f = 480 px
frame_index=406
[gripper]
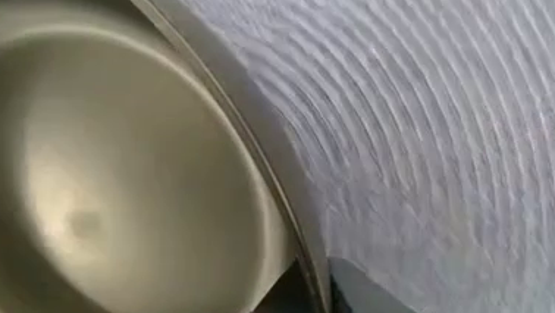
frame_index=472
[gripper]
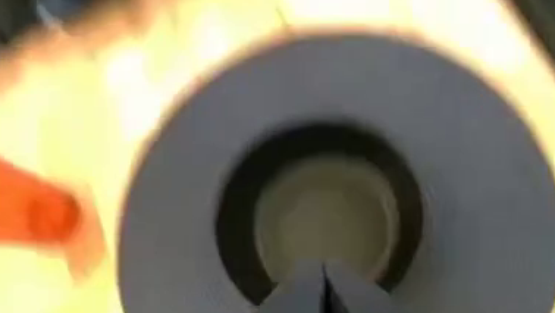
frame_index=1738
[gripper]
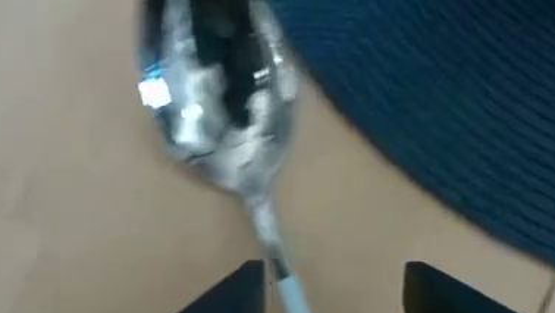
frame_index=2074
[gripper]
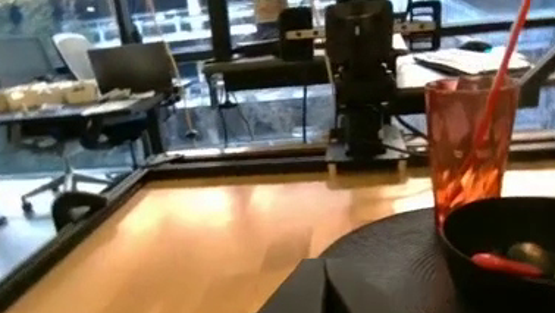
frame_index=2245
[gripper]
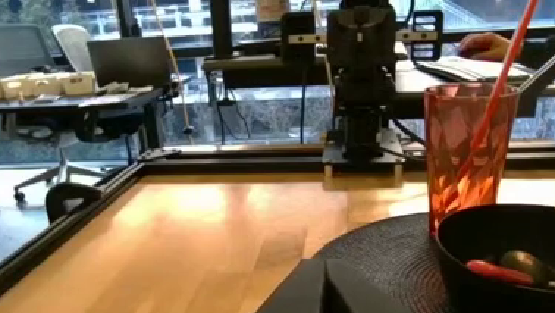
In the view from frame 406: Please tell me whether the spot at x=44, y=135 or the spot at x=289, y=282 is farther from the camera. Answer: The spot at x=44, y=135.
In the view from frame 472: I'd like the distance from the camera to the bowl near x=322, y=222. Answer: 39.9 centimetres.
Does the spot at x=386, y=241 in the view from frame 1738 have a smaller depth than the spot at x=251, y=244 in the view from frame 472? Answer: Yes.
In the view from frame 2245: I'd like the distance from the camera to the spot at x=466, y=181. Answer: 47.3 centimetres.
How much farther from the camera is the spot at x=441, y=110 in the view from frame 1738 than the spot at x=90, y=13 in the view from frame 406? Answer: 3.3 centimetres.
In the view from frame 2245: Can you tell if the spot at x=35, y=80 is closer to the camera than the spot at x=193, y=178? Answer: No.
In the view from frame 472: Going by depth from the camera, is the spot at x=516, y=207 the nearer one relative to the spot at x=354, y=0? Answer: Yes.
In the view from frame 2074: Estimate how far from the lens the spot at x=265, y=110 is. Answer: 323.6 centimetres.
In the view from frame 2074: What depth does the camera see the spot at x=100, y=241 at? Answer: 59.9 centimetres.
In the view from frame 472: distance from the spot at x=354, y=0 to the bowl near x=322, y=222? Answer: 21.8 centimetres.
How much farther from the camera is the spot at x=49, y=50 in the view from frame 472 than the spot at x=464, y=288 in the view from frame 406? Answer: 40.3 centimetres.
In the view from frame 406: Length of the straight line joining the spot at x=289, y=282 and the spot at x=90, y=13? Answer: 8.7 centimetres.
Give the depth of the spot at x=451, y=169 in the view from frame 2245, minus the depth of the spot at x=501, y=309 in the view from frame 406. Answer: 32.6 centimetres.
